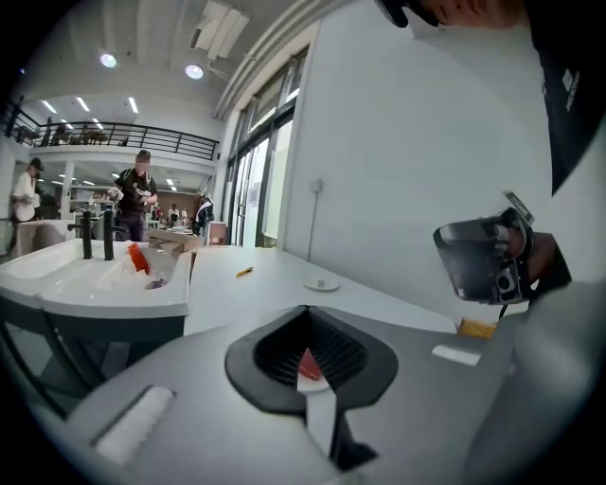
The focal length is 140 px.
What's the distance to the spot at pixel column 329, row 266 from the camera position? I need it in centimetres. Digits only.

87.5

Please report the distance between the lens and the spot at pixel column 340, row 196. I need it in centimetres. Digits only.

83.1

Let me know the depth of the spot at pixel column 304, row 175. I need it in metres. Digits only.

1.049

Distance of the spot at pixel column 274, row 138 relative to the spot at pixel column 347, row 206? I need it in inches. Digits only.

80.7

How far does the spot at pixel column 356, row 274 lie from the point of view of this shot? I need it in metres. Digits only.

0.747

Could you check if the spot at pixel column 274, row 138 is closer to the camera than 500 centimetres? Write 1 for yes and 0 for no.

1

